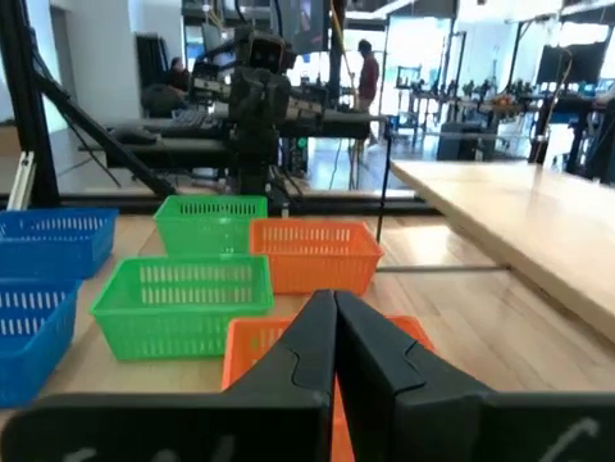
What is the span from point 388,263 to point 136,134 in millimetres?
508

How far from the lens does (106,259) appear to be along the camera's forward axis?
1.809 feet

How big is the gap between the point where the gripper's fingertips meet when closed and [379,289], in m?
0.418

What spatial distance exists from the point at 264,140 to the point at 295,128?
118 mm

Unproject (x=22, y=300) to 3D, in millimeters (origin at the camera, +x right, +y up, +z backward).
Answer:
(-264, -65, -377)

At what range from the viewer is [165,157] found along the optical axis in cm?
74.7

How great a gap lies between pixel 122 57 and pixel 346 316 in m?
4.347

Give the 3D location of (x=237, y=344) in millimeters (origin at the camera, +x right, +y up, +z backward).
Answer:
(-53, -86, -313)

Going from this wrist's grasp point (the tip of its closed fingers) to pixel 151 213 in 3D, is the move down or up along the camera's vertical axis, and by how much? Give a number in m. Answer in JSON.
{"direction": "up", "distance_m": 0.050}

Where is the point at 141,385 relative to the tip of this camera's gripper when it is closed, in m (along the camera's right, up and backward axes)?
(-0.144, -0.107, -0.226)

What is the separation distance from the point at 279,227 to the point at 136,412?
521 millimetres

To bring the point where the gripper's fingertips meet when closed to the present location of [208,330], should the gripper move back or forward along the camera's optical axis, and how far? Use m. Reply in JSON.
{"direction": "forward", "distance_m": 0.245}

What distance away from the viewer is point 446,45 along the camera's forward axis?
11.461ft

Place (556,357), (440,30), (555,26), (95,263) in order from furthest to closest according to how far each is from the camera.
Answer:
(440,30) > (555,26) > (95,263) > (556,357)

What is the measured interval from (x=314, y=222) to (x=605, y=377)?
34.7 cm

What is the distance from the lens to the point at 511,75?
333.1 cm

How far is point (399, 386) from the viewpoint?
61 mm

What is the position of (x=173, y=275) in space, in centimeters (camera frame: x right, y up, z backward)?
(-14.0, -4.6, -43.3)

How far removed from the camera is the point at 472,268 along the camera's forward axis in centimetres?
58.6

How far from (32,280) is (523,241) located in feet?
1.340

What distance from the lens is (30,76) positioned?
2.052 ft

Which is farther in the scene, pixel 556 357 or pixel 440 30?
pixel 440 30

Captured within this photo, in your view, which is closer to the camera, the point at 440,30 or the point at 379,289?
the point at 379,289

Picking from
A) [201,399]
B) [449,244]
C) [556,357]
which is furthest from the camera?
[449,244]

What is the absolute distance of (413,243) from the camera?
0.670 meters

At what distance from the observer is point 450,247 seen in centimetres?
66.0
